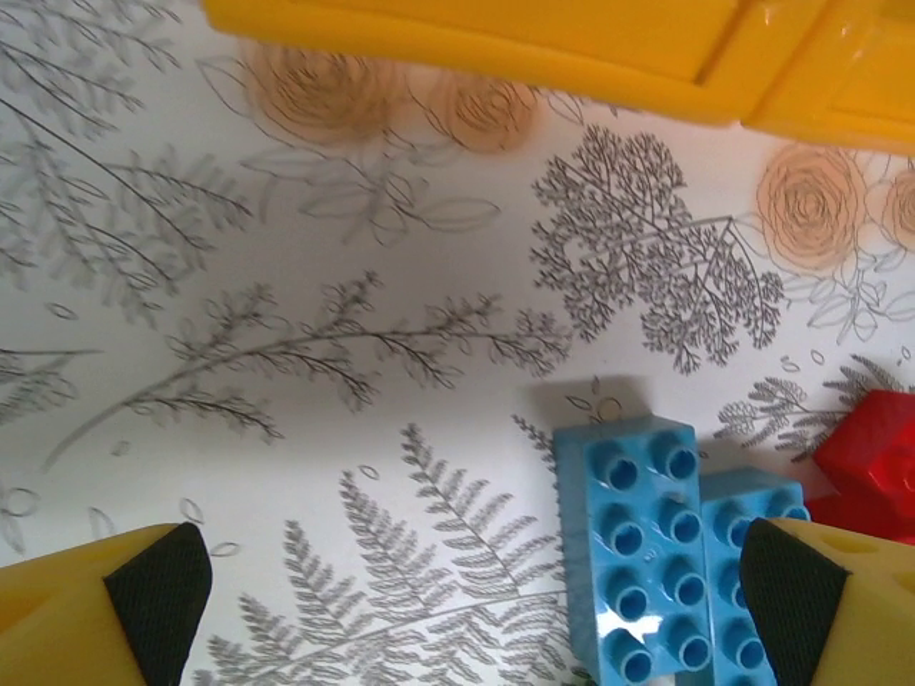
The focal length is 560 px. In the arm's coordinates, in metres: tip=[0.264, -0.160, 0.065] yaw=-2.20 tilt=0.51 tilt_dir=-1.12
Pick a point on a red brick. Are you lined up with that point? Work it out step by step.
Red brick: at (879, 458)
Spot straight below the gripper: (420, 475)
Error right in the image ≈ 0.129 m
Error up in the image ≈ -0.002 m
Image right, in the arm's axes = (cos(yaw), sin(yaw)) = (cos(-2.20), sin(-2.20)) = (-0.589, -0.808)
Image up, in the arm's axes = (-sin(yaw), cos(yaw)) = (0.808, -0.589)
Move = error right * image right + error up * image up = 0.129 * (-0.589, -0.808) + (-0.002) * (0.808, -0.589) = (-0.078, -0.103) m
New position = tip + move = (0.264, -0.160) + (-0.078, -0.103) = (0.186, -0.263) m
Distance to move = sqrt((-0.078)^2 + (-0.103)^2) = 0.129 m
Lined up (within 0.02 m)? 0.129 >= 0.02, so no
